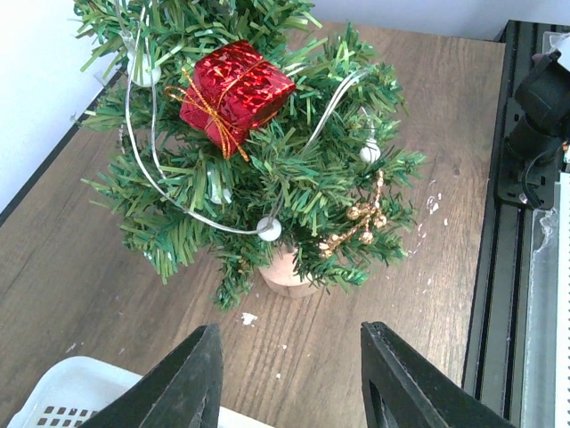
Does nudging the white bulb at (270, 235) on its right side, as the camera sees it, move it closer or farther, relative to the glittery gold ornament at (369, 211)?
Answer:
Farther
Does nudging the white bulb at (270, 235) toward the right edge of the picture mean closing in on the glittery gold ornament at (369, 211) sideways?
Answer:
Yes
